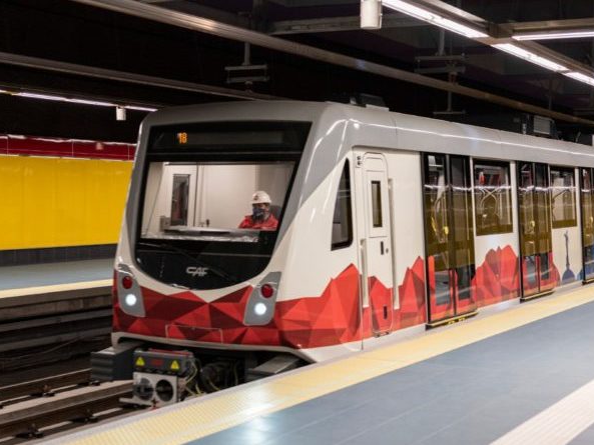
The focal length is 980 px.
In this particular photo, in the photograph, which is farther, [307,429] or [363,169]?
[363,169]

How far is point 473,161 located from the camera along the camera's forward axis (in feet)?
36.8

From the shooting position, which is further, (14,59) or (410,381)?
(14,59)

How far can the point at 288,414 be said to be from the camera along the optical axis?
20.6 feet

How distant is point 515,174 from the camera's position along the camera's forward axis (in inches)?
496

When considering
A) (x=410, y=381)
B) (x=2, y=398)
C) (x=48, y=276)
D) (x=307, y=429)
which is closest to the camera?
(x=307, y=429)

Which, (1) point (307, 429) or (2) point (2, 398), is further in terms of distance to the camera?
(2) point (2, 398)

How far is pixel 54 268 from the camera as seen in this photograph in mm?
21400

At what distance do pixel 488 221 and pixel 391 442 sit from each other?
6.36 meters

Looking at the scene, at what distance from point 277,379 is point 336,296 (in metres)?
1.07

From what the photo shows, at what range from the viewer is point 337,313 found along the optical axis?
815cm

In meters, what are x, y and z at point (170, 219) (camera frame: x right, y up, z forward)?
(-1.10, 0.03, 8.52)

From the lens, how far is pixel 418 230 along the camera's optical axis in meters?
9.68

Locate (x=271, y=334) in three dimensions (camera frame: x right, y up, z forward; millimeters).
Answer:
(-199, -890, 7748)

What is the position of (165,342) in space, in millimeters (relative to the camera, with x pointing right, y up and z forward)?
(-1114, -1020, 8268)

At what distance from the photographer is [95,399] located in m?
10.8

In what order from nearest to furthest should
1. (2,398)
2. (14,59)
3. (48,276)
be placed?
(2,398) < (14,59) < (48,276)

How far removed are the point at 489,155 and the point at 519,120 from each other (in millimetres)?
2308

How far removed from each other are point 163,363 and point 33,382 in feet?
13.9

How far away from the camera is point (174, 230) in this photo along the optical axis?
8449mm

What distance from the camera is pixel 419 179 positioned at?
9743mm

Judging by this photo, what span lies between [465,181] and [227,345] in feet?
13.5

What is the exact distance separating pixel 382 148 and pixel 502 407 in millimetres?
3172
